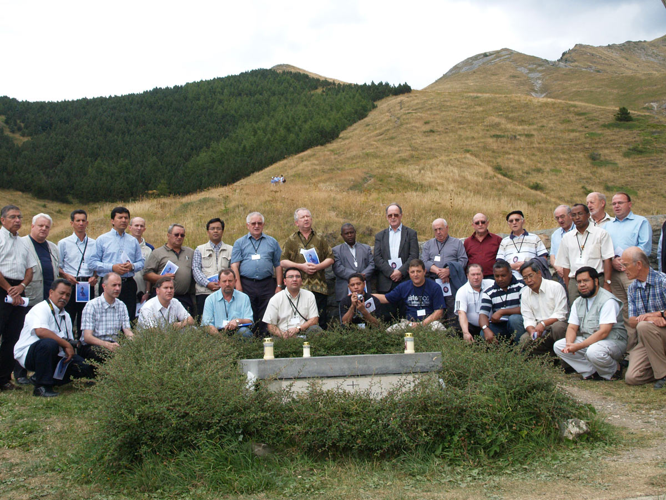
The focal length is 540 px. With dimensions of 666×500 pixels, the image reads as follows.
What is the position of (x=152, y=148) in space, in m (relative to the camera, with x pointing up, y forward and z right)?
(12.36, 66.85, -21.79)

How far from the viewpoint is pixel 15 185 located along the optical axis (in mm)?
52805

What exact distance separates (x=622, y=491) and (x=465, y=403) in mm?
1130

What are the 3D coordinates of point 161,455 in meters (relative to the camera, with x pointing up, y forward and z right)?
(-1.35, 3.62, -1.12)

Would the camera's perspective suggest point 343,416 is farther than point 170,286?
No

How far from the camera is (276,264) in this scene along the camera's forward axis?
759 cm

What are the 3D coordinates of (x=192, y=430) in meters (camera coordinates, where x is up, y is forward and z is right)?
(-1.21, 3.67, -0.94)

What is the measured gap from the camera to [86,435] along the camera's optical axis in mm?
4111

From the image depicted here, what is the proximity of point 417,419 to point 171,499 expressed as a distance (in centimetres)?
165

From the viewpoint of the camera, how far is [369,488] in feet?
10.9

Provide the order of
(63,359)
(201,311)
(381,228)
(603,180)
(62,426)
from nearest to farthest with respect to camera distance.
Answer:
(62,426), (63,359), (201,311), (381,228), (603,180)

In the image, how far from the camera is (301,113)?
65.1m

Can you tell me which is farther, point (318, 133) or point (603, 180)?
point (318, 133)

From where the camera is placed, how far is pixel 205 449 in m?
3.55

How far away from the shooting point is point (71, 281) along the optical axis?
23.5 feet

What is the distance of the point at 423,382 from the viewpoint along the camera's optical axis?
405 centimetres

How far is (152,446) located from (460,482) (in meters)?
2.04

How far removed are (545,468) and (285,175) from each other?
3293 centimetres

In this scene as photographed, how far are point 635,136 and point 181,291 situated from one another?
38494mm

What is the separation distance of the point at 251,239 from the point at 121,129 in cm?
7323

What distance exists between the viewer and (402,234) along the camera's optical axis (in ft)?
25.2

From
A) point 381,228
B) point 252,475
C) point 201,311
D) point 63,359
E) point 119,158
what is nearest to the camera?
point 252,475
